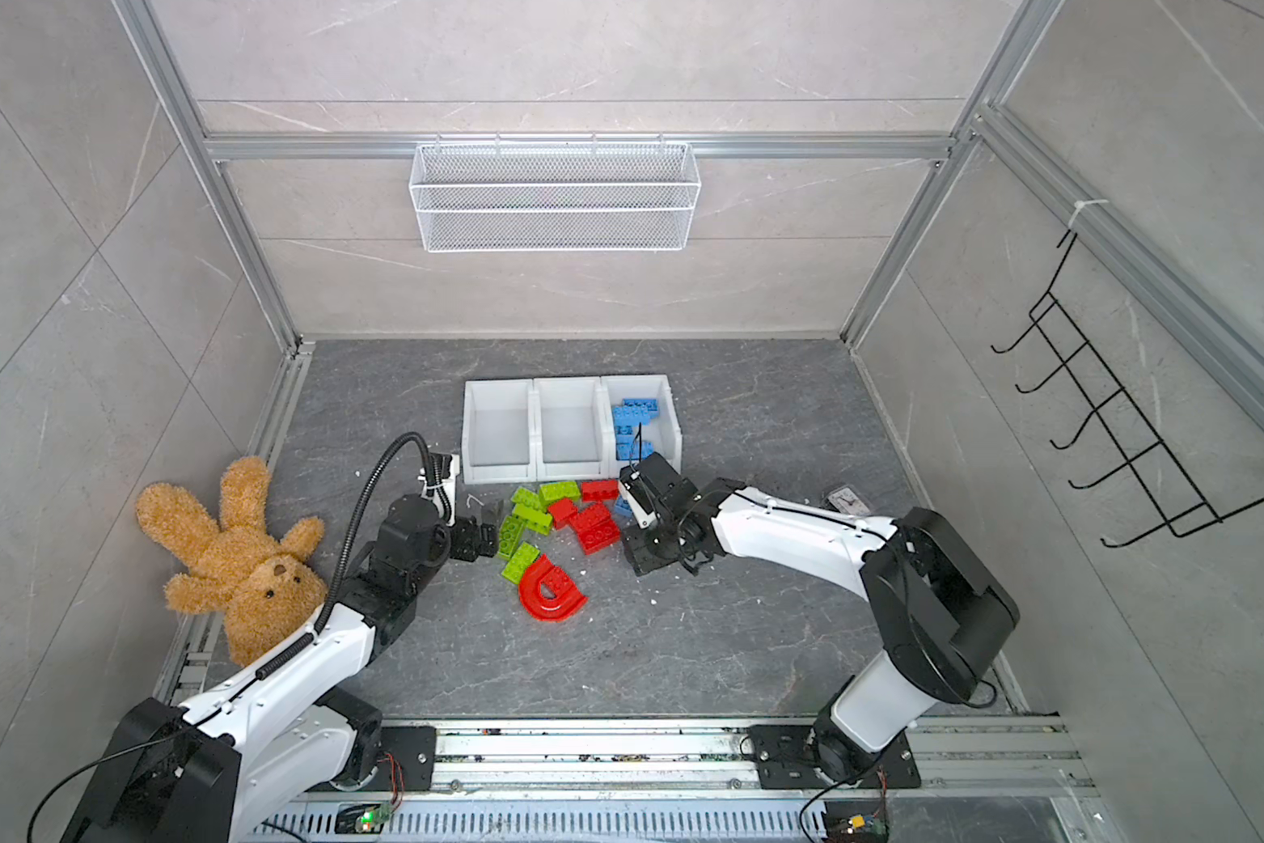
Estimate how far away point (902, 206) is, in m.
1.046
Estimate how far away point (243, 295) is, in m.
1.100
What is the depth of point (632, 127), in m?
0.930
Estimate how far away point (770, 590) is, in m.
0.896
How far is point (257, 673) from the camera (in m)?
0.482
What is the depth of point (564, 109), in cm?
90.4
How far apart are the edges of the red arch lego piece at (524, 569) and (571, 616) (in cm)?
9.7
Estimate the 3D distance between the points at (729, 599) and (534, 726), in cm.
33.7
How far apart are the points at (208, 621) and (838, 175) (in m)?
1.236
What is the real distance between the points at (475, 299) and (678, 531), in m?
0.698
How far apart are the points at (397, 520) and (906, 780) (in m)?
0.709
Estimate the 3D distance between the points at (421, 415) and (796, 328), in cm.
81.1
